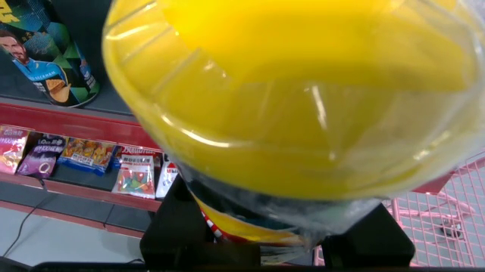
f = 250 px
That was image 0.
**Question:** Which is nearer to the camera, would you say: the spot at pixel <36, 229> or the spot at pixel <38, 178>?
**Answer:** The spot at pixel <38, 178>

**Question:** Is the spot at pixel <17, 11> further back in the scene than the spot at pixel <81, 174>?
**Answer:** No

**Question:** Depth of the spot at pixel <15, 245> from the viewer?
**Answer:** 1124 mm

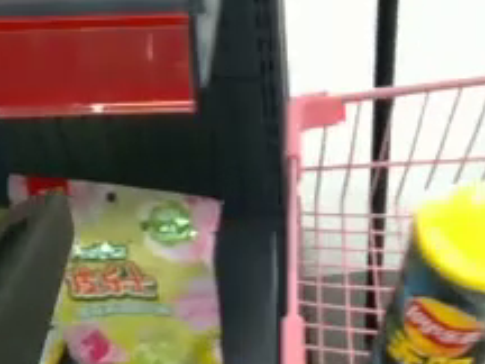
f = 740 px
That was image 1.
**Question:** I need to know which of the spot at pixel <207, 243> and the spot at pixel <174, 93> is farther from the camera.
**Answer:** The spot at pixel <207, 243>

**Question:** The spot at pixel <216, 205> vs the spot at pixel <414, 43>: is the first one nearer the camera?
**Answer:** Yes

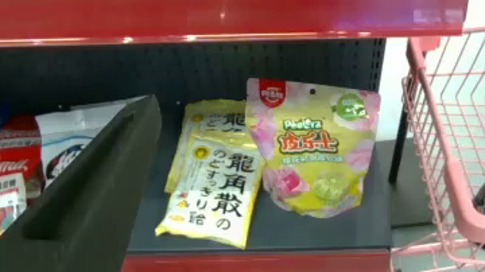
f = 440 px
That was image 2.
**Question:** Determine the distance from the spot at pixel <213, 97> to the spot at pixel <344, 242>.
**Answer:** 350 mm

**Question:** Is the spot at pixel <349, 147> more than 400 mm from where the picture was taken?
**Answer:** Yes

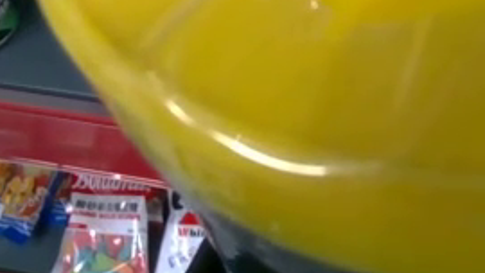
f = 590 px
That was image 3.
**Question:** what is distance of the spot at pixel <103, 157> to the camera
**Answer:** 361 mm

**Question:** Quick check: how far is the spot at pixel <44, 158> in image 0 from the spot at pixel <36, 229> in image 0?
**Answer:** 608 mm

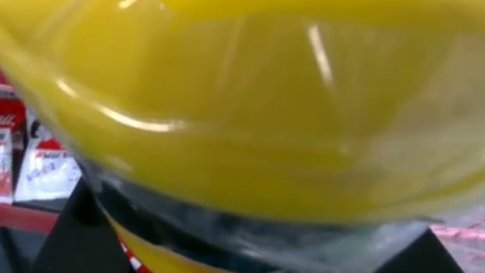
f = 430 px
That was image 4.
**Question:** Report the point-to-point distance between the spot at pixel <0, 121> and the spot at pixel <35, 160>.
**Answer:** 91 mm

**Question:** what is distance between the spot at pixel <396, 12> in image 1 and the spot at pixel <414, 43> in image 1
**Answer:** 1203 mm

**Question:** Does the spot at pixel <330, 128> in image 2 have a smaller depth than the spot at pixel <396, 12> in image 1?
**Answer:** Yes

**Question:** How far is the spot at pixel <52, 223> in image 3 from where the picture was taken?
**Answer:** 808 mm

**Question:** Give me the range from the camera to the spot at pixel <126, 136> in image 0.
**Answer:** 339 mm

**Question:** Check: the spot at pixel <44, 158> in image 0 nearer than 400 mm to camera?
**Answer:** No

